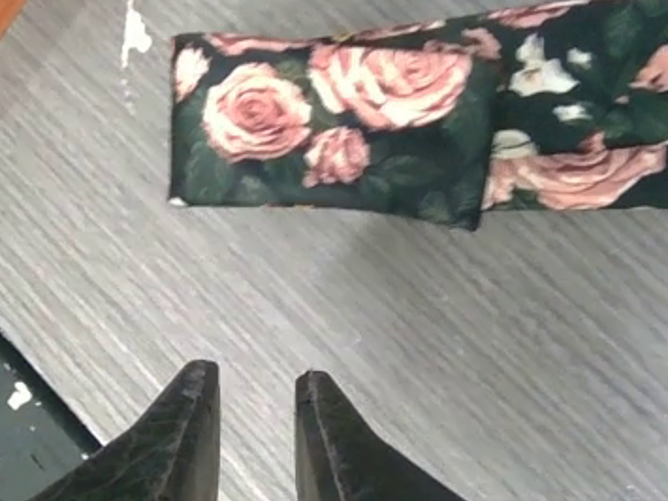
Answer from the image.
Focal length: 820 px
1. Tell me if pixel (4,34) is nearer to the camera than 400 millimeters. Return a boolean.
True
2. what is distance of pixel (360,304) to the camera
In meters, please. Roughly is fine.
About 0.21 meters
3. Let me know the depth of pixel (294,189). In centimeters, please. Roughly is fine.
About 17 centimeters
